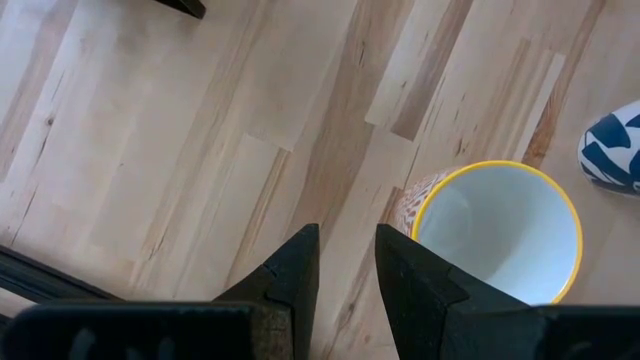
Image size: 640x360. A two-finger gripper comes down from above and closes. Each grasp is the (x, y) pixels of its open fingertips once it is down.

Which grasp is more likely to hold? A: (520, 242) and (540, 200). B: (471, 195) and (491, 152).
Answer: B

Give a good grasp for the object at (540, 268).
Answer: [[486, 220], [533, 147]]

